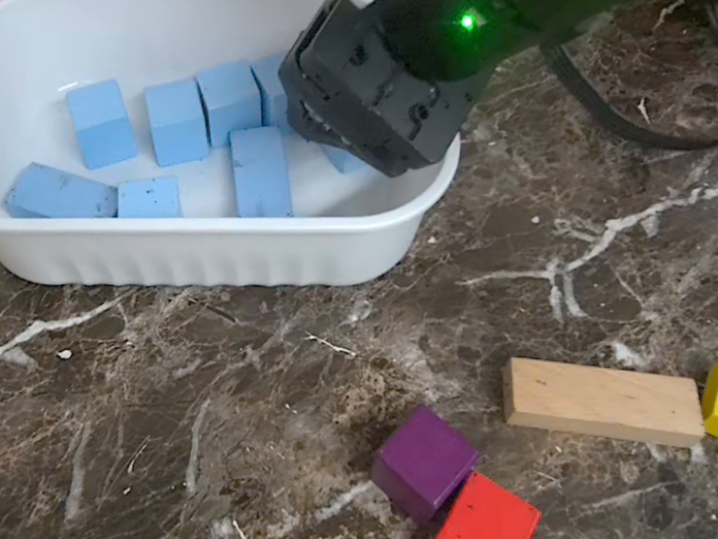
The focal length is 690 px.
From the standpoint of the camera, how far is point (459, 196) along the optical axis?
39.1cm

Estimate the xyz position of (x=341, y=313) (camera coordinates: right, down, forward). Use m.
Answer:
(-0.012, 0.020, 0.346)

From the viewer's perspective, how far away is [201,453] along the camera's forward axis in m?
0.301

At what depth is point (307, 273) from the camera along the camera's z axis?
1.094ft

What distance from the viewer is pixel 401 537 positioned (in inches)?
11.56

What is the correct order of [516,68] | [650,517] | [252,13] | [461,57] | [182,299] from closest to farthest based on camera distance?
[461,57] → [650,517] → [182,299] → [252,13] → [516,68]

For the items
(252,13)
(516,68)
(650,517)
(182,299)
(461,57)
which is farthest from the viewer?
(516,68)

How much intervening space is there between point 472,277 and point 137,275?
0.546 ft

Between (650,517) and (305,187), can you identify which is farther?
(305,187)

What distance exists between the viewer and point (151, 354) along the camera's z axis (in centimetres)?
32.2

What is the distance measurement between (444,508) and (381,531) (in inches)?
1.07

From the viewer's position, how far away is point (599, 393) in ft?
1.057

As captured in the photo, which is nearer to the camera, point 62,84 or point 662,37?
point 62,84

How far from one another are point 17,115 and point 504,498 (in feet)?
1.022

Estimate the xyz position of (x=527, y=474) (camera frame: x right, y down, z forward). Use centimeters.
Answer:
(6.7, 8.2, 31.5)

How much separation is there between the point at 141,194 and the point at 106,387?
0.295 feet

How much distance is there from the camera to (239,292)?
345 mm

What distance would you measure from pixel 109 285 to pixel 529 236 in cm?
21.7

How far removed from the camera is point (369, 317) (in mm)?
346

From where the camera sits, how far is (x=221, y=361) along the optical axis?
325mm

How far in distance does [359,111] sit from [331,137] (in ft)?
0.268

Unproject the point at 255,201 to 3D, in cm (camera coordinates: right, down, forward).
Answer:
(-5.6, -3.2, 35.4)

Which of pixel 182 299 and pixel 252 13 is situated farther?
pixel 252 13
